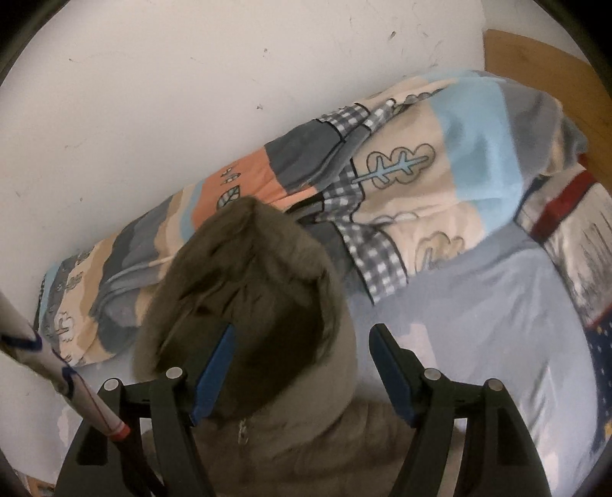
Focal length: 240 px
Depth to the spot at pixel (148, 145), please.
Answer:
Approx. 539 millimetres.
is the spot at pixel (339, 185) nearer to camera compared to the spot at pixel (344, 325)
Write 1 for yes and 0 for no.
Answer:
0
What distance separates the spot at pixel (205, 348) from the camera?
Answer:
Approx. 87 millimetres.
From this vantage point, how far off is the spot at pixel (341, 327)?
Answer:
Approx. 163 millimetres.
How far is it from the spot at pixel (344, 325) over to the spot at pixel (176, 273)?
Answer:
Approx. 130 millimetres.
